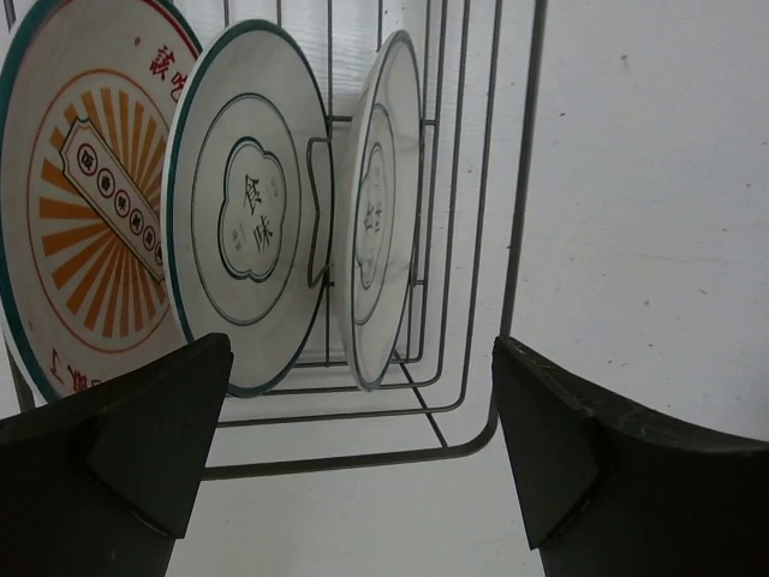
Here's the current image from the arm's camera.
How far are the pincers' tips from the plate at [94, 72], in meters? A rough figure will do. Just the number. 0.15
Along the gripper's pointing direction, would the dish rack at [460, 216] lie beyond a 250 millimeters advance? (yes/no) no
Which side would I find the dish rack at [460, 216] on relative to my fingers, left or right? right
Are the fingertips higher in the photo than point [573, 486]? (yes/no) yes
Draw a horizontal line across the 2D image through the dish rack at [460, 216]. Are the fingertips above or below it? below
